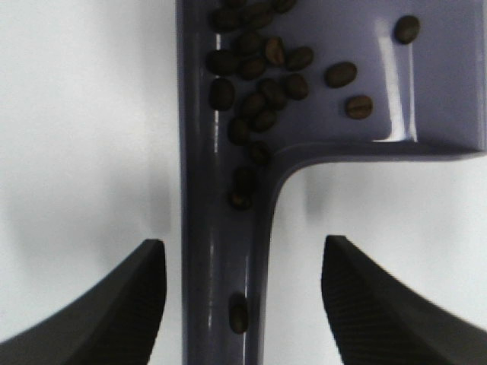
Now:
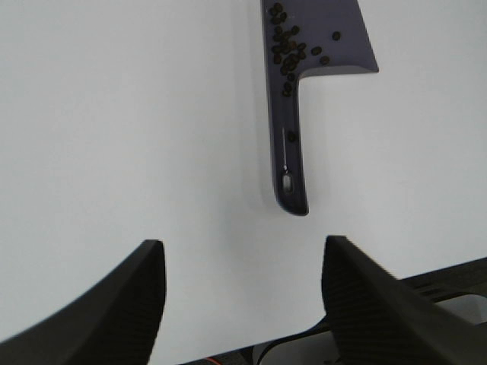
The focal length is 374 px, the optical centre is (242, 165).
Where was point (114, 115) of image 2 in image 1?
out of view
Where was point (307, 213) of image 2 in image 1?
out of view
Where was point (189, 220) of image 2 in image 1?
out of view
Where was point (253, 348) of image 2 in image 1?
out of view
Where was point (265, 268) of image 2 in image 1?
out of view
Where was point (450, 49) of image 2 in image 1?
out of view
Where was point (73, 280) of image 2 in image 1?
out of view
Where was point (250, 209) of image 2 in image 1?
out of view
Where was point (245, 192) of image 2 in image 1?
out of view
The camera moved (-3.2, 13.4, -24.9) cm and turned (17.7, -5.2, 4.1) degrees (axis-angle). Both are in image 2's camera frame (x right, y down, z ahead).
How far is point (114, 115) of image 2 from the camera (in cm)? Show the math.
Match in image 1: out of view, so can't triangulate
Depth by eye ≈ 37.4 cm
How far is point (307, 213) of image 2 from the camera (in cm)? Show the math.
Match in image 1: out of view, so can't triangulate
Depth by eye ≈ 35.1 cm
